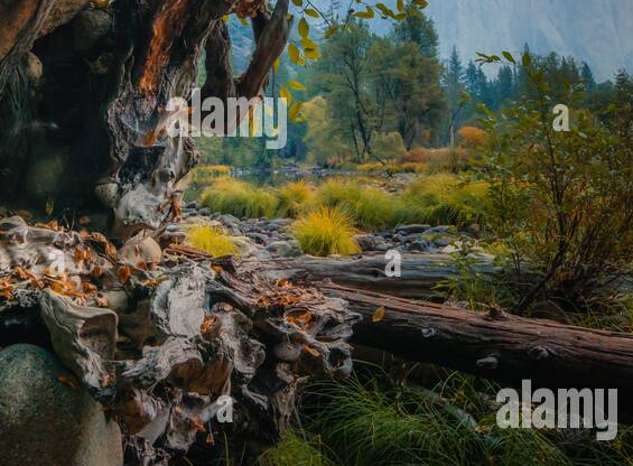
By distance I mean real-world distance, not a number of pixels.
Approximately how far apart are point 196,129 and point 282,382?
2170mm

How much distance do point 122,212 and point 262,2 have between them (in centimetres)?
196

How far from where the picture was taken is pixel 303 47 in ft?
10.7

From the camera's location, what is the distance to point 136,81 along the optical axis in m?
3.85

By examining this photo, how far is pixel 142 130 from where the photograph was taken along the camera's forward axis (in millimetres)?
3904

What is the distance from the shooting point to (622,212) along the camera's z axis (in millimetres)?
5702

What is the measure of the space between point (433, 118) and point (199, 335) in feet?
120

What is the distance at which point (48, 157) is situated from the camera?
149 inches

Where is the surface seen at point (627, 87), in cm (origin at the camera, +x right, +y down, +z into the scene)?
(279, -138, 567)

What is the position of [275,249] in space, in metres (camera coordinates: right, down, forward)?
(-0.78, 0.22, 9.43)

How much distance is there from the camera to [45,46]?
147 inches

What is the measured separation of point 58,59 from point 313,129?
37.5 meters

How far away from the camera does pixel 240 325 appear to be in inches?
122

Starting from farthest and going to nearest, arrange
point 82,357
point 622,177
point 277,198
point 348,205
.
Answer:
point 277,198
point 348,205
point 622,177
point 82,357

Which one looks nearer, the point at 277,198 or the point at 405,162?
the point at 277,198

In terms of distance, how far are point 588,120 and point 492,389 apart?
100 inches

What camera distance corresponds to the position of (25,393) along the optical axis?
226cm

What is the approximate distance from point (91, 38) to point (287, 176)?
24008mm

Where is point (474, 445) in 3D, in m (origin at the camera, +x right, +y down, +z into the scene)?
(0.98, 1.37, 4.18)

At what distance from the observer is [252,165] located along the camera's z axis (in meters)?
39.9

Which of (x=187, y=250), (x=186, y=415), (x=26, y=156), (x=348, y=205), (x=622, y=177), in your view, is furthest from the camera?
(x=348, y=205)

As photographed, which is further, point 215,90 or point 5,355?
point 215,90

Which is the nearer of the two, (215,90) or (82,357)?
(82,357)
